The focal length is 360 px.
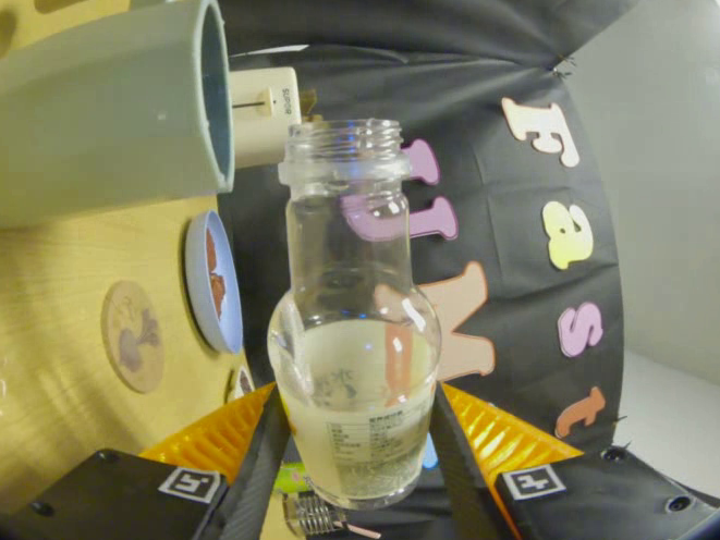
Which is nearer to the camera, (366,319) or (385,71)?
(366,319)

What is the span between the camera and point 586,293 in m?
1.09

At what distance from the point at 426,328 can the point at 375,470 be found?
0.230 feet

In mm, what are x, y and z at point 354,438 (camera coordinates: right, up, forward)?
(-2, -66, 109)

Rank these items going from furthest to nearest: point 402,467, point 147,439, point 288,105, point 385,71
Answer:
point 385,71 → point 288,105 → point 147,439 → point 402,467

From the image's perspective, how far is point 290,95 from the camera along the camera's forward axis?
1.322 feet

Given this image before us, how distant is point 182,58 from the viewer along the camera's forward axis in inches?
2.63

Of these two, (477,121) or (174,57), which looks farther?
(477,121)

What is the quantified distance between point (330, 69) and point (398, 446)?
110.7 centimetres

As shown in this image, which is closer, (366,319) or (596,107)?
(366,319)

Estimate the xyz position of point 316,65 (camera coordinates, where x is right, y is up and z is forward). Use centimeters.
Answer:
(-13.4, 69.2, 89.2)

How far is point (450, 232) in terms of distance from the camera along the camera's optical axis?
95.4cm

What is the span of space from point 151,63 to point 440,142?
104.5 cm

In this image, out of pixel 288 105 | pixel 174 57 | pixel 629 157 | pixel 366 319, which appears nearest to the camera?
pixel 174 57

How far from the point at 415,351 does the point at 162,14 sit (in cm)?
14.2

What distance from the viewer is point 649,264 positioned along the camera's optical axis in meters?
1.17

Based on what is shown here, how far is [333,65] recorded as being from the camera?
909mm

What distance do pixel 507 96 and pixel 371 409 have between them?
1.38 metres

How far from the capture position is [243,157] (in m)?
0.41

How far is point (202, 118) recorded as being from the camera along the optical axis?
7.6cm

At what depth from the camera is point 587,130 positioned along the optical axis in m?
1.28

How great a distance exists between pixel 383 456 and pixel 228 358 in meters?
0.42

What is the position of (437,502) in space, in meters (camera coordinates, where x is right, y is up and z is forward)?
(0.211, -0.760, 0.782)
